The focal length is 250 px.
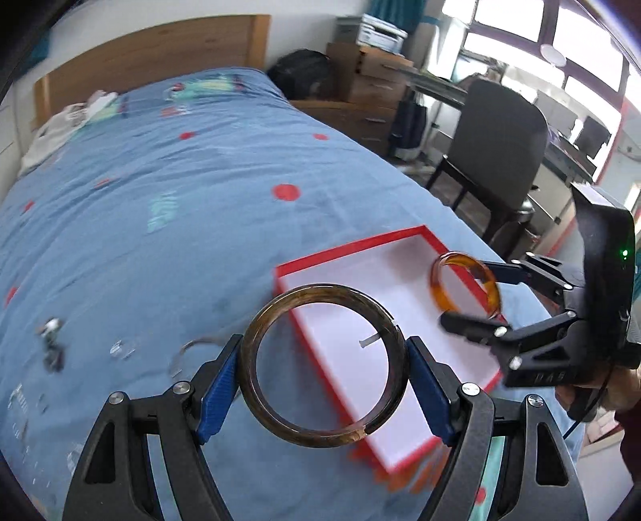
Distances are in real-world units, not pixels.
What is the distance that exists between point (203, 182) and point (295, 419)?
37.8 centimetres

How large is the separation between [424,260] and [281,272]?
18.8 centimetres

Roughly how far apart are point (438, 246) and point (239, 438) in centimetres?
30.4

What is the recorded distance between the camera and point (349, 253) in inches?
10.71

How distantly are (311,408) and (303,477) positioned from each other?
0.062 m

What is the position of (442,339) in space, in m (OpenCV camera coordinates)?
(0.131, 0.075, 0.248)

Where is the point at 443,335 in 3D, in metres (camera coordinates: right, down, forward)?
(0.134, 0.071, 0.251)

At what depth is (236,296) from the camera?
0.243 metres

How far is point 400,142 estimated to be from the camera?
141.2cm

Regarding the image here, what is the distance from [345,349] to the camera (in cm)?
22.7

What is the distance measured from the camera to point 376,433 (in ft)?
0.588

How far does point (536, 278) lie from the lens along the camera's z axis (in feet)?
0.513

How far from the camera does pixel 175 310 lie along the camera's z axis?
217 mm

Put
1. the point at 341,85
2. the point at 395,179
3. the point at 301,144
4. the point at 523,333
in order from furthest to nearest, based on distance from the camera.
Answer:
the point at 341,85 > the point at 301,144 > the point at 395,179 > the point at 523,333

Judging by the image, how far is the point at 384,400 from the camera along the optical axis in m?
0.097

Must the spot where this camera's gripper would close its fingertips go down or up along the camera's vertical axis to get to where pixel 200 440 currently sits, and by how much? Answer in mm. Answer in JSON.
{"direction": "down", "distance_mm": 17}

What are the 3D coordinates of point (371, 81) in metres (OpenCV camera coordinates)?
(0.296, -1.222, 1.214)

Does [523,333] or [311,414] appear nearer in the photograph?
[523,333]

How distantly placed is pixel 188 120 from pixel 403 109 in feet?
4.170

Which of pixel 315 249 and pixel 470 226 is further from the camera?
pixel 470 226

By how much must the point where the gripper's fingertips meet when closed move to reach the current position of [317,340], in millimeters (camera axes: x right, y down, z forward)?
(-7, 29, 98)

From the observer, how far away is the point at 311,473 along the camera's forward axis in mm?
147

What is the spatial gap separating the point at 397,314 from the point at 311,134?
0.541 metres

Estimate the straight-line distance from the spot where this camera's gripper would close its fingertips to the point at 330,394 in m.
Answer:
0.089

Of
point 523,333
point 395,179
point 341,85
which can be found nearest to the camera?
point 523,333

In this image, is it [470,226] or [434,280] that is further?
[470,226]

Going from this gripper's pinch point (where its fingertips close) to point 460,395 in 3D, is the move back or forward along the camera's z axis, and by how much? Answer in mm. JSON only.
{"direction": "back", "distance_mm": 63}
